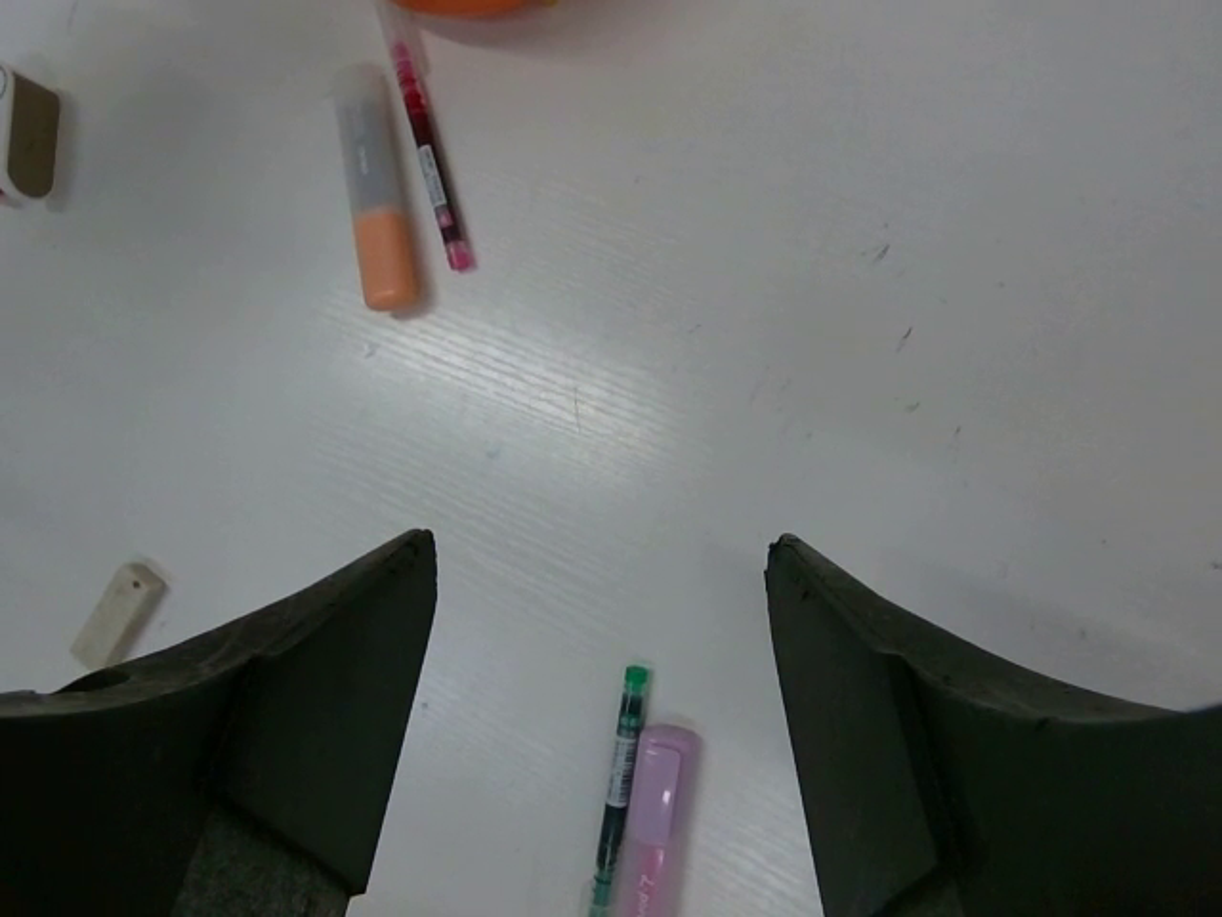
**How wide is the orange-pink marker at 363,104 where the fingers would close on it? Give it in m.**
0.024 m.

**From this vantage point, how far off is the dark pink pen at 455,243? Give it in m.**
0.342 m.

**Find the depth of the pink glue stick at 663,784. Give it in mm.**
312 mm.

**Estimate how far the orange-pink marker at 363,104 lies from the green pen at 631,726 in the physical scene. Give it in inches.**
12.2 in.

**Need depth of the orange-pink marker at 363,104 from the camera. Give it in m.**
0.350 m.

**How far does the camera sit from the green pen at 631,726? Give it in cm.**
31.9 cm.

